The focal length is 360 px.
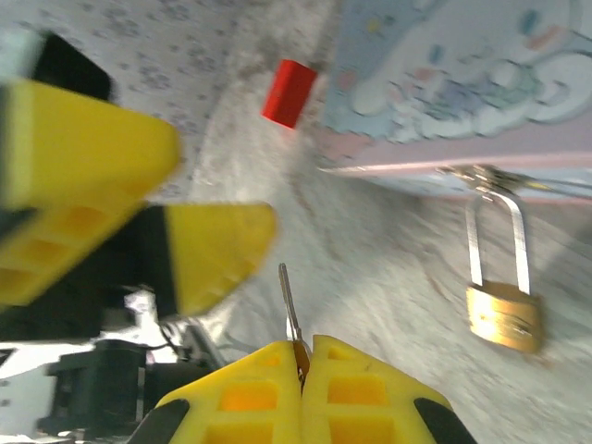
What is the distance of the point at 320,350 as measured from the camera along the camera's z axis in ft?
0.275

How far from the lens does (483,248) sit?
189mm

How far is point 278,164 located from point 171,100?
0.316 m

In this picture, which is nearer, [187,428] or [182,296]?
[187,428]

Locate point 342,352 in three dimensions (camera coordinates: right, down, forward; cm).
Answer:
(1.0, 3.0, 8.2)

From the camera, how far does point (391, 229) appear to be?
0.796 ft

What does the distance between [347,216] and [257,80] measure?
0.286 m

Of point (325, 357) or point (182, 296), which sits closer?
point (325, 357)

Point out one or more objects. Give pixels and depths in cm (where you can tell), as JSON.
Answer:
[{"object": "padlock", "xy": [504, 315], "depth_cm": 15.7}, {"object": "key", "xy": [289, 301]}]

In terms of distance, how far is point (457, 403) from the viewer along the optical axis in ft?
0.605

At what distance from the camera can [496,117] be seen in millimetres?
117

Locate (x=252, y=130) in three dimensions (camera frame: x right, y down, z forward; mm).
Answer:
(-59, -116, 462)

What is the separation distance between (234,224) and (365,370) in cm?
9.9

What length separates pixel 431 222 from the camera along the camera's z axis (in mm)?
218

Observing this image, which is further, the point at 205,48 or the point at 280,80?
the point at 205,48

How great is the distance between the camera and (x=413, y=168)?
5.74 inches

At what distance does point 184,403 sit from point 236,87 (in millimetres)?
539

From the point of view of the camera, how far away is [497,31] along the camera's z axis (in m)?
0.123
